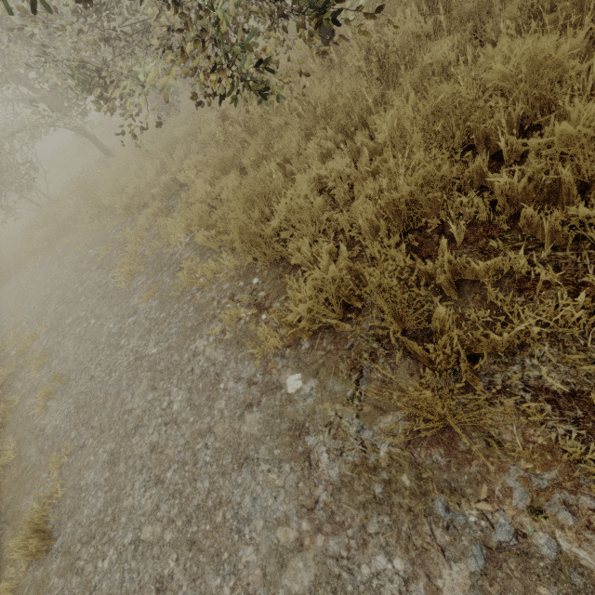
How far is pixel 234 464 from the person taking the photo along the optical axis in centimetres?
221

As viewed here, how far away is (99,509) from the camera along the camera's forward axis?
261 centimetres

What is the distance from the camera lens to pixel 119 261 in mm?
5781

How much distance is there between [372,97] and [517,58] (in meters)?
1.80

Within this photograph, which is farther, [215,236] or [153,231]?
[153,231]

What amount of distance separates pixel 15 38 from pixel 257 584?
1341 cm

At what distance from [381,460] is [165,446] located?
1.94 m

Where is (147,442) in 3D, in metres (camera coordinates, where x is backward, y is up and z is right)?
(-2.79, -1.36, -1.41)

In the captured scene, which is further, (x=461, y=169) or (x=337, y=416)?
(x=461, y=169)

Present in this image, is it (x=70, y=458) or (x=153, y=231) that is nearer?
(x=70, y=458)

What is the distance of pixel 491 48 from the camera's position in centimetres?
264

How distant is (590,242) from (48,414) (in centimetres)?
594

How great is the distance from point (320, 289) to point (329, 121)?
2.75m

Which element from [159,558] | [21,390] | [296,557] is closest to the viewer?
[296,557]

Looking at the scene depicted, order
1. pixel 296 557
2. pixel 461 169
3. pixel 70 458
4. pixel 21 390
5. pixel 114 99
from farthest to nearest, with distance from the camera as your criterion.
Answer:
pixel 114 99 → pixel 21 390 → pixel 70 458 → pixel 461 169 → pixel 296 557

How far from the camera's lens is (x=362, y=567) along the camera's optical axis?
5.00ft

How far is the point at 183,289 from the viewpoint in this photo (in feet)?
13.6

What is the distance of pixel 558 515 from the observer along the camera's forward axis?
4.27 ft

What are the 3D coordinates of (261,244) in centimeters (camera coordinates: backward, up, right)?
(-337, 60, -41)

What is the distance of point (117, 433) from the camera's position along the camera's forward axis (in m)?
3.08

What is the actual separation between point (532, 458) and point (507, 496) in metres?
0.22

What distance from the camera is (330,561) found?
63.1 inches

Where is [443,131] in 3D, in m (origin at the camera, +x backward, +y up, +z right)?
(-2.86, 1.59, 1.41)
